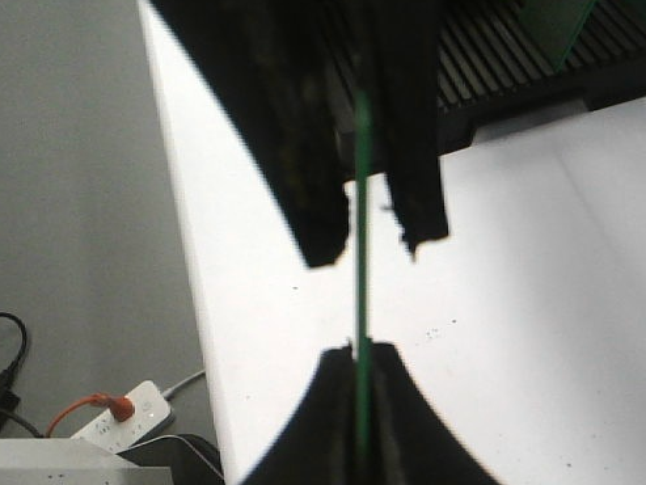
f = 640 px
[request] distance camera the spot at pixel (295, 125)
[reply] Around 0.089 m.
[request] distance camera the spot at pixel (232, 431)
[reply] Around 0.349 m.
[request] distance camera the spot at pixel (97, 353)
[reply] Around 1.225 m.
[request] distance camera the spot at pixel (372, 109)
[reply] Around 0.089 m.
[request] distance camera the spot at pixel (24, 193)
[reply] Around 1.439 m.
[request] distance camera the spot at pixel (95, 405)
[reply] Around 1.166 m.
